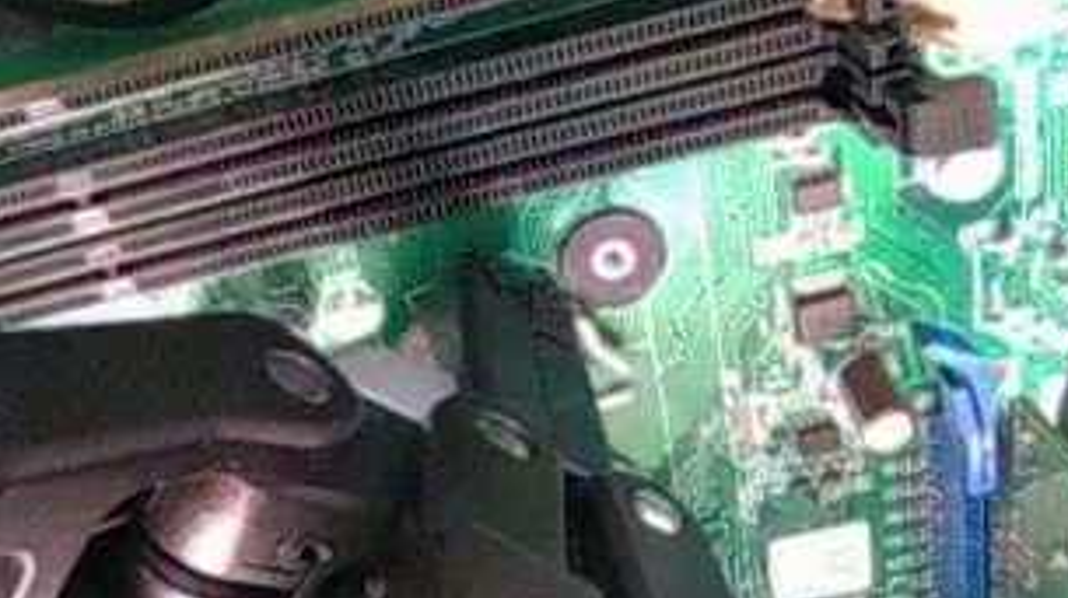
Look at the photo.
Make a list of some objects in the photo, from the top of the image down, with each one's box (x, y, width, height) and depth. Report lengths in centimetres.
- silver screw: [266, 350, 70, 56], 11.5 cm
- silver screw: [476, 409, 60, 53], 12.4 cm

